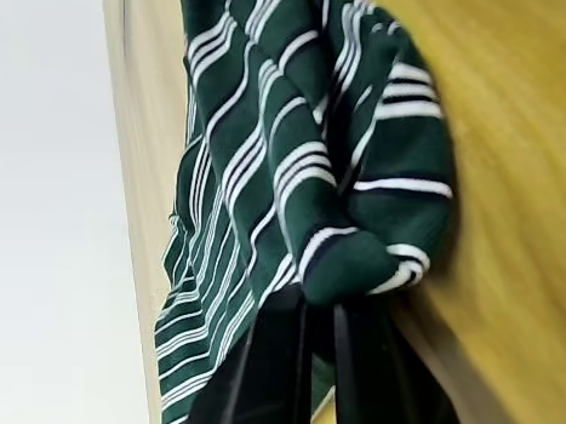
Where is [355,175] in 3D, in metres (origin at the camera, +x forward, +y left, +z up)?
(0.090, -0.018, 0.009)

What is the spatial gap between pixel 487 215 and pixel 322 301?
3.9cm

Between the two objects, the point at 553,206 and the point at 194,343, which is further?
the point at 194,343

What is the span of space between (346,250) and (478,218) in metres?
0.029

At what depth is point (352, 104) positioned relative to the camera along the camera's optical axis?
0.316ft

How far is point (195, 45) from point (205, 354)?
16.0 centimetres

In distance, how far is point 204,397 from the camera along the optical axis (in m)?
0.059

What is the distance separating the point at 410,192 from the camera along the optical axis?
0.076 metres

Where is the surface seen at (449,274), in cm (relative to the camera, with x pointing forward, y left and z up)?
(8.2, -3.9, -1.4)

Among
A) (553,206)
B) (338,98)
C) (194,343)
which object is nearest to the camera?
(553,206)

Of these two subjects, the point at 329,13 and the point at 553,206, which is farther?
the point at 329,13

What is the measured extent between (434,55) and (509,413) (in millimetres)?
80

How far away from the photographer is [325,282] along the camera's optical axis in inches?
2.92

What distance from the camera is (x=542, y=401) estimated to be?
6.5 centimetres

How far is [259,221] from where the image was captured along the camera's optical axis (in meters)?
0.135

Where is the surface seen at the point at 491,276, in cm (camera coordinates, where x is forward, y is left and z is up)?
(7.4, -4.4, -1.4)

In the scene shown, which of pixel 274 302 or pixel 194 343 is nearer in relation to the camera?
pixel 274 302

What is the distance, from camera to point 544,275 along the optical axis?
0.066 meters

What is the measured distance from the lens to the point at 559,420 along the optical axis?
0.062 meters

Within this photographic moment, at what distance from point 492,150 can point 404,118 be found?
0.019m

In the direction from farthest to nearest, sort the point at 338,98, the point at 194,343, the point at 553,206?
the point at 194,343
the point at 338,98
the point at 553,206

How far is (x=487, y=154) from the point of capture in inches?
2.99

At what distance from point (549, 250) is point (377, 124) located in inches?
1.69
